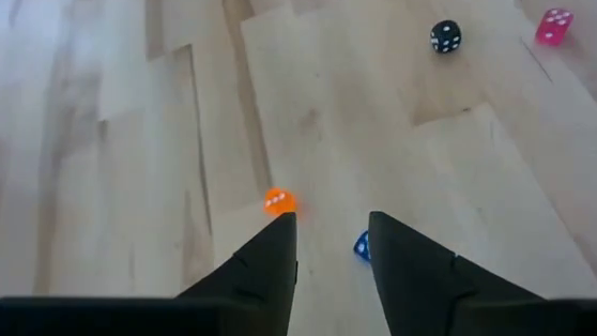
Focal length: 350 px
Is the tiny black die seen at (444, 35) less than 350 millimetres from the camera? (Y/N)
Y

Where along the depth axis is the tiny orange die seen at (277, 200), counting from the camera? Report lengths in mm.
189 millimetres, roughly.

How far does the surface at (516, 37) lie from the point of view of this shot? Report lengths in mm.
The camera is 203 millimetres from the surface at (516, 37).

depth of the tiny pink die seen at (553, 25)
Report lengths in mm.
188 millimetres from the camera.

Please tell me the depth of the surface at (536, 58) as seen from the camera. Report lengths in mm.
Around 194 millimetres.

Distance of the surface at (13, 264) from the lens? Report lengths in mm.
Close to 241 millimetres.

